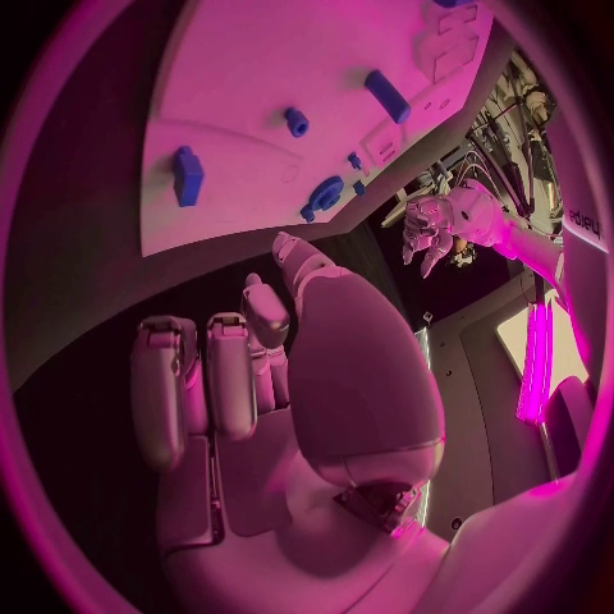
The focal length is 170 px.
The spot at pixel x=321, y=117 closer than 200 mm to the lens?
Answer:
Yep.
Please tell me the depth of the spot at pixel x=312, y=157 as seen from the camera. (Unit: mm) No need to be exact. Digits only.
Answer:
161
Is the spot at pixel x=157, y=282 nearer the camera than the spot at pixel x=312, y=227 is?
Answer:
Yep.
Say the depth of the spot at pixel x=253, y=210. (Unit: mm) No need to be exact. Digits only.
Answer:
187
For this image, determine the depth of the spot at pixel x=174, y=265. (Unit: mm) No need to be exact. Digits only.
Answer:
172
